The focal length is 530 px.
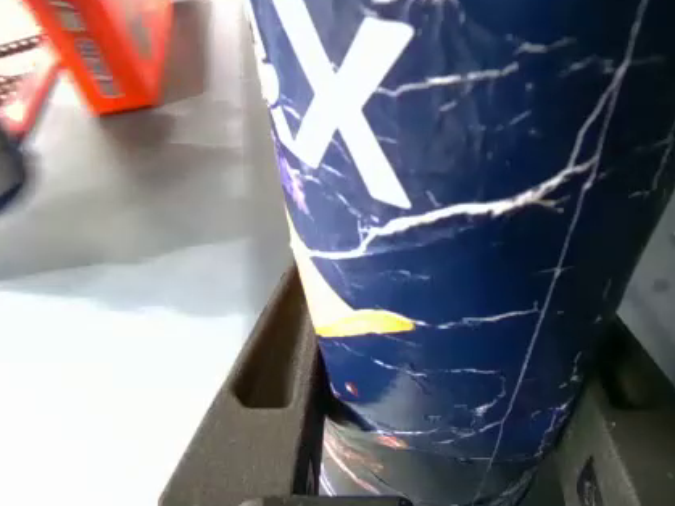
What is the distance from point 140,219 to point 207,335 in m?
0.089

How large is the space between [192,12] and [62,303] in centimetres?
29.6

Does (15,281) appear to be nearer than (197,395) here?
No

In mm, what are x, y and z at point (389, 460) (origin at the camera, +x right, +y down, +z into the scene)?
(9, 36, 91)

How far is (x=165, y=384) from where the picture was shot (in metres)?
0.219

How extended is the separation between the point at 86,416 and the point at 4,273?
0.103 m

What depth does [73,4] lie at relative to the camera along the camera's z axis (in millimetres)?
308

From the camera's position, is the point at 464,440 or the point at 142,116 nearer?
the point at 464,440

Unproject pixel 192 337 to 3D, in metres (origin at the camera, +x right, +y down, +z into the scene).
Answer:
(-0.061, 0.036, 0.232)

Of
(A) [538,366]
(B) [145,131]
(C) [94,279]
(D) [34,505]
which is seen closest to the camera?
(A) [538,366]

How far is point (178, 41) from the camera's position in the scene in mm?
420

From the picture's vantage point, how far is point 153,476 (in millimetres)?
194

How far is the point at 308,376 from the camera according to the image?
0.282ft

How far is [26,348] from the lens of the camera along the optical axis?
0.240 metres

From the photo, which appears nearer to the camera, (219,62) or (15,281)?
(15,281)

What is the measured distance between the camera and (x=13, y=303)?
0.259 meters

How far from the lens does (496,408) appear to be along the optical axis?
0.075 metres

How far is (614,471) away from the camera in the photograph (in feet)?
0.236

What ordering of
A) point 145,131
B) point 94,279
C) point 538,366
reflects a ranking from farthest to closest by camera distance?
point 145,131 > point 94,279 > point 538,366

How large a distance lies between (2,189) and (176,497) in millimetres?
217

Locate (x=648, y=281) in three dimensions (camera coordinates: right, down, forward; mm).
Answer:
(120, 11, 191)

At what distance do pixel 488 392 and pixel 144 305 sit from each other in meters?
0.206
